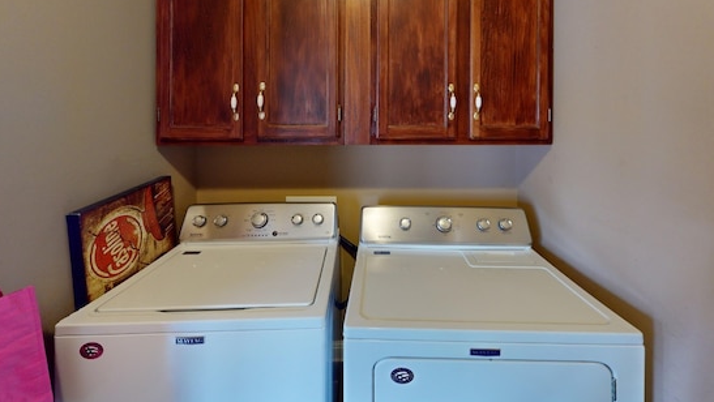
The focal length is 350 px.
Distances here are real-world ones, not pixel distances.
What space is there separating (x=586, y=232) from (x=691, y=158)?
461 mm

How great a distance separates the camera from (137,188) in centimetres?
132

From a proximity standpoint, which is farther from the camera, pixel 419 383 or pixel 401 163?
pixel 401 163

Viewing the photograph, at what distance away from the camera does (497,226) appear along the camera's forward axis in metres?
1.51

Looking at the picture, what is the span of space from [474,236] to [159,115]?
141 centimetres

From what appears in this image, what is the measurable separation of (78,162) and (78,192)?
91 mm

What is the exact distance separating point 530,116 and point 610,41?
384 millimetres

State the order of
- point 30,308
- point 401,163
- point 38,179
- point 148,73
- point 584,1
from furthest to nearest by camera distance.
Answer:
point 401,163 → point 148,73 → point 584,1 → point 38,179 → point 30,308

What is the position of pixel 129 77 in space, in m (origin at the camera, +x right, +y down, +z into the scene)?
(-0.82, -0.45, 1.28)

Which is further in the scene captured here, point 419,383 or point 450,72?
point 450,72

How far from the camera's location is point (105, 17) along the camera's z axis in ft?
3.77

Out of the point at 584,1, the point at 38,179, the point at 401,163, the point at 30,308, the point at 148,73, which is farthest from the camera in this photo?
the point at 401,163

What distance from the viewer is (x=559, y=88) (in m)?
1.33

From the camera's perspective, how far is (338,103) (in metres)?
1.40

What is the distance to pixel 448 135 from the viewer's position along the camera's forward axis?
1401 millimetres

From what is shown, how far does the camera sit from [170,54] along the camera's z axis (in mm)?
1398

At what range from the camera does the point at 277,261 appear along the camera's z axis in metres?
1.32

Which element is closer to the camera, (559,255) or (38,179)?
(38,179)

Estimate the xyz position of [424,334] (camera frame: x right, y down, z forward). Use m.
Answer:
(0.17, 0.32, 0.85)

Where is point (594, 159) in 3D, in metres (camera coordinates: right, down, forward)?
(0.81, -0.14, 1.14)

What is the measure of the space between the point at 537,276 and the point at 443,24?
102 centimetres

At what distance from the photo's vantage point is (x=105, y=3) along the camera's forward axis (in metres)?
1.15

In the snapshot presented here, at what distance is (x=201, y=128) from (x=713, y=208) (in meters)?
1.61
